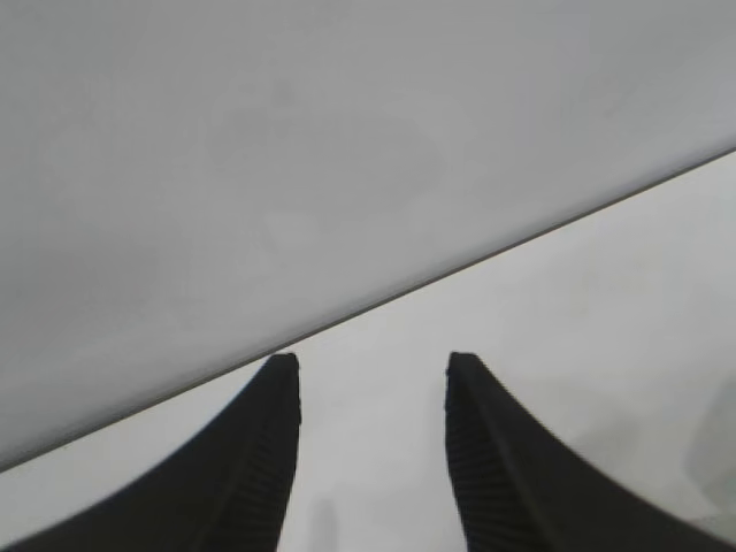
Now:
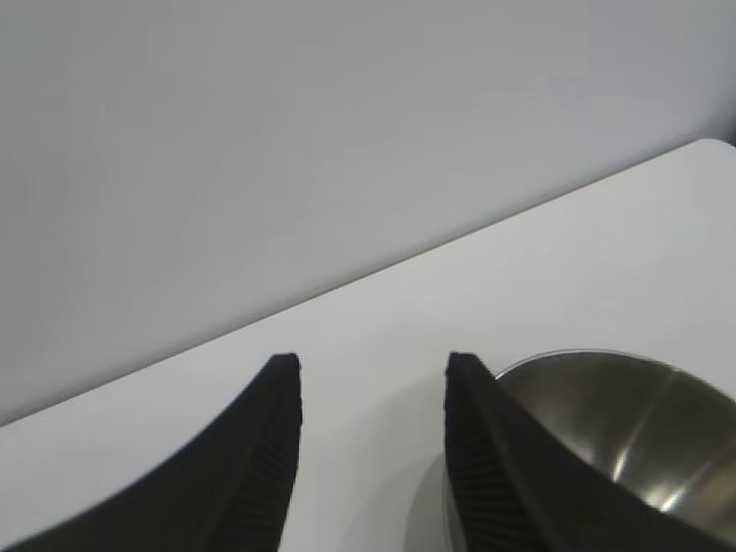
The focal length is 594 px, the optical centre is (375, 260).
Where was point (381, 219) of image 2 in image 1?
[512, 158]
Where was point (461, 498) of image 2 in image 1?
on the gripper
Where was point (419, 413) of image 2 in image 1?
hidden
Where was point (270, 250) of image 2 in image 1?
[350, 203]
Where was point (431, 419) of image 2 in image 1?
hidden
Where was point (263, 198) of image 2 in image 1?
[354, 125]
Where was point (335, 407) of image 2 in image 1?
[432, 437]
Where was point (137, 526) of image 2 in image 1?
on the gripper
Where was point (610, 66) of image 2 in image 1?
out of view
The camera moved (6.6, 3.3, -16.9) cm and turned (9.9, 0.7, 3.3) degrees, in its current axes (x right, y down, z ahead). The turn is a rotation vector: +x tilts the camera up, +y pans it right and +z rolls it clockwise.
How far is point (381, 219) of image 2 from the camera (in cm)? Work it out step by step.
Match in image 1: (512, 158)
Lens distortion: small
Without the rotation = (512, 158) rotated by (-9.9, -0.7, -3.3) degrees = (499, 254)
Parallax in x = 499 − 381 = 118 px
Pixels from centre = 499 − 375 = 124 px
Depth = (focal length × move right − pixels from centre × move ahead) ÷ parallax = (594 × 6.6 − 124 × (-16.9)) ÷ 118 = (3920.4 − (-2095.6)) ÷ 118 = 6016 ÷ 118 = 51.0 cm
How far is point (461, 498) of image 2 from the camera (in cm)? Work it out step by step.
Match in image 1: it moves with the camera, so can't triangulate
Estimated depth ≈ 10.8 cm
